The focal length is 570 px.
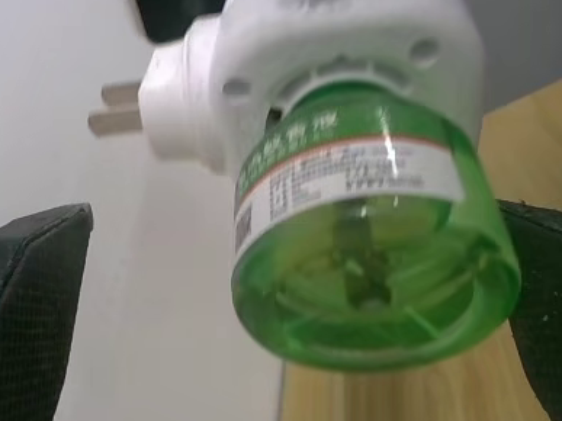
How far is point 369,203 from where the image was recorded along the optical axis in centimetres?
7.3

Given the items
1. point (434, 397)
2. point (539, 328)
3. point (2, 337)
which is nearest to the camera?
point (2, 337)

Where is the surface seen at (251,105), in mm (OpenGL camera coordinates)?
(-5, 19, -101)

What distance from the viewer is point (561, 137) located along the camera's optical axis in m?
0.494

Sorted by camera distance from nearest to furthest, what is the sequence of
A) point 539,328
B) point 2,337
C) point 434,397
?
1. point 2,337
2. point 539,328
3. point 434,397

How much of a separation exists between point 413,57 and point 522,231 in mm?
33

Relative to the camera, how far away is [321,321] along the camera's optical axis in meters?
0.085

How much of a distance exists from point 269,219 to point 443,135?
0.029 meters

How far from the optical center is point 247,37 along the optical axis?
0.095 metres

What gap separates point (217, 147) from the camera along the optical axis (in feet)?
0.384

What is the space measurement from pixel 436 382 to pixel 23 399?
35.2cm

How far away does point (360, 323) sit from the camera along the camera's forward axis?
0.278 ft

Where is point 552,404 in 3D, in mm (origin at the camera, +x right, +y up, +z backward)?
(38, -27, -85)

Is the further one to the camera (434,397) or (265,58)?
(434,397)

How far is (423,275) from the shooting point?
0.267 ft

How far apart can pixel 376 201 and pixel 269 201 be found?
0.014 meters

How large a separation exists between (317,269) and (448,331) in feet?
0.076

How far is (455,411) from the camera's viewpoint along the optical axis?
362mm

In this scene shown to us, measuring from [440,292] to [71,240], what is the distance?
0.183ft

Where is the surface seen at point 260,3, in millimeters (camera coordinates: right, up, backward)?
(-4, 36, -97)

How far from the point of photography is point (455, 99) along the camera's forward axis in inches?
3.99

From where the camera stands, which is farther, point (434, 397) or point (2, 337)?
point (434, 397)

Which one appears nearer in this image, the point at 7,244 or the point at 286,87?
the point at 7,244
